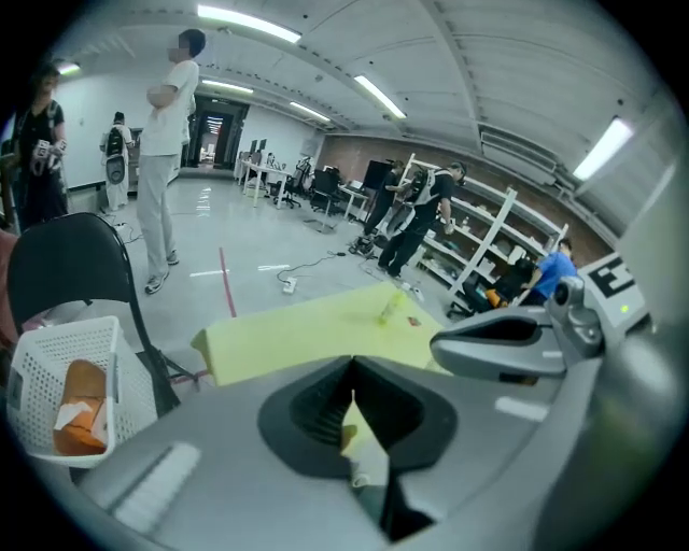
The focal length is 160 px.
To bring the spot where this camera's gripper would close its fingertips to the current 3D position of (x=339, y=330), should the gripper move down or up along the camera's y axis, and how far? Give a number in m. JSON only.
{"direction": "down", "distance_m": 0.155}

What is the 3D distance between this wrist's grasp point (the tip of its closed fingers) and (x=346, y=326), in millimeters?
529

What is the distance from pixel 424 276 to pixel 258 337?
2.781 meters

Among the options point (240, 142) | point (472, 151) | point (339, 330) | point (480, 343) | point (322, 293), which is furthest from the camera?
point (240, 142)

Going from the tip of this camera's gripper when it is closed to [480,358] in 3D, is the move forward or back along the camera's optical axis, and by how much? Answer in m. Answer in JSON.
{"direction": "back", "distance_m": 0.021}

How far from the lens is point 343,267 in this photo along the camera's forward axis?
193.0 centimetres

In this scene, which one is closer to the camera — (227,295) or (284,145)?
(227,295)

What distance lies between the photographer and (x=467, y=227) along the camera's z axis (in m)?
2.321

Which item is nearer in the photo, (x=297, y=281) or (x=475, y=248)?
(x=297, y=281)

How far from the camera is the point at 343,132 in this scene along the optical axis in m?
4.419

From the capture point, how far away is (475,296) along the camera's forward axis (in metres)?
1.595

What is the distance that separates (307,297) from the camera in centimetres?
129.4

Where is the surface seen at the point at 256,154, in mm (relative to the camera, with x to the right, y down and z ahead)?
(-1801, -2348, 2449)

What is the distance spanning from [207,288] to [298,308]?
913 mm

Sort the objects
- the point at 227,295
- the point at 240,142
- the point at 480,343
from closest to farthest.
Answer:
the point at 480,343, the point at 227,295, the point at 240,142

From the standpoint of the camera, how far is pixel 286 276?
142.4 centimetres

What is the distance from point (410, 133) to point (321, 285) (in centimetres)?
430.9

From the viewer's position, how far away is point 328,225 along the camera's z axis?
3.111m

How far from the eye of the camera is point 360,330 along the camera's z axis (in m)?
0.627

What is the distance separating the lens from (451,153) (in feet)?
8.731

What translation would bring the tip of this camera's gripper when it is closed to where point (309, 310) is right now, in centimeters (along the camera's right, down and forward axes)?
(-16.6, 8.3, 50.6)

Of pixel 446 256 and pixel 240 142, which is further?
pixel 240 142

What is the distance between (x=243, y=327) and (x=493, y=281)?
10.446 ft

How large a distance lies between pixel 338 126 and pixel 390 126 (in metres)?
1.995

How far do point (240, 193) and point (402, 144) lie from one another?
4146mm

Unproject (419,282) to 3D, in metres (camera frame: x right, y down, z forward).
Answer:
(1.063, 0.106, 2.380)

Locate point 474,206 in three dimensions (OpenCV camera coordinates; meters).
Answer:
(2.080, -1.168, 2.208)
